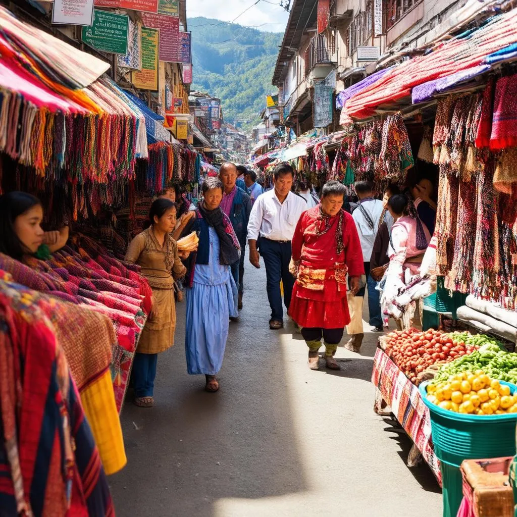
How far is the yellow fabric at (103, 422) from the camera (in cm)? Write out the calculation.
Edges: (94, 379), (113, 474)
True span ≈ 36.6 cm
Apparent span = √((113 - 94)² + (474 - 379)²) = 97 px
Focal length ≈ 580 px
Depth = focal length · true span / apparent span = 580 · 36.6 / 97 = 218.8 cm
